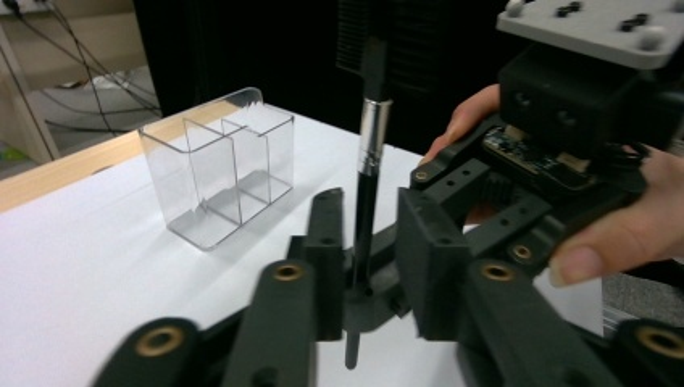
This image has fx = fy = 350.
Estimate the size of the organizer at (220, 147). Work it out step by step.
Actual size ≈ 13.0 cm
Edges: (156, 195), (293, 144)
Apparent size = √((293 - 156)² + (195 - 144)²) = 146 px
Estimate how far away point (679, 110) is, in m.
0.105
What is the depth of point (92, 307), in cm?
25.3
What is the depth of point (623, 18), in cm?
10.8
